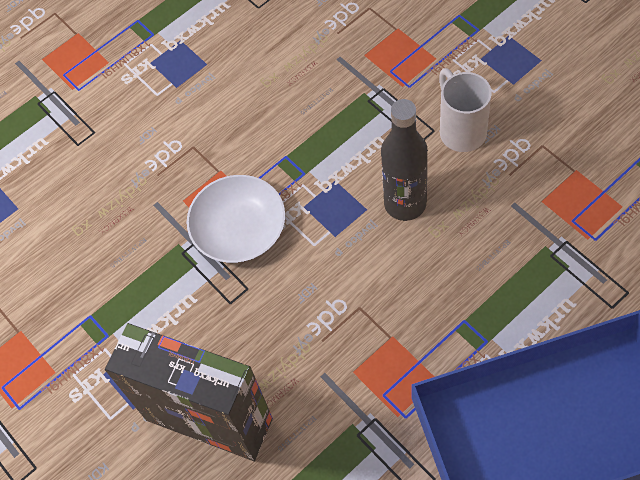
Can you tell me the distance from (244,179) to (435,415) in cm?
42.6

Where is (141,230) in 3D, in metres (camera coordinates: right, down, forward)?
(-0.253, -0.013, 1.439)

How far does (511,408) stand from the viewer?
1.275 m

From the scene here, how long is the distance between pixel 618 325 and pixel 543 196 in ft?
0.728

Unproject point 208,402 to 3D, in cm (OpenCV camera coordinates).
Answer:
(-12.2, 17.7, 110.6)

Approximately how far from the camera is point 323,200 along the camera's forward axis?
4.711ft

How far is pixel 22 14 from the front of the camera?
1.637 metres

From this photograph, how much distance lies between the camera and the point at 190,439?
4.250 ft

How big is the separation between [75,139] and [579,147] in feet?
2.426

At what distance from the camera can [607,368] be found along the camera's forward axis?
1288 millimetres

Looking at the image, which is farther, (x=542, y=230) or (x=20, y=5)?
(x=20, y=5)

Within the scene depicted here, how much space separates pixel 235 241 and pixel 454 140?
340mm

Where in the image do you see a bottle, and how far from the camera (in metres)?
[404,164], 1.281 metres

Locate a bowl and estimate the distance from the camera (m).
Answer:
(235,218), 1.430 m

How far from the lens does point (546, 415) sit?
126.7cm

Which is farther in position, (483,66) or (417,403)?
(483,66)

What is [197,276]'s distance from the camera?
139.9 cm

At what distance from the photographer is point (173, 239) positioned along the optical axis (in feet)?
4.685

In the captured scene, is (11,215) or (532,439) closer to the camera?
(532,439)
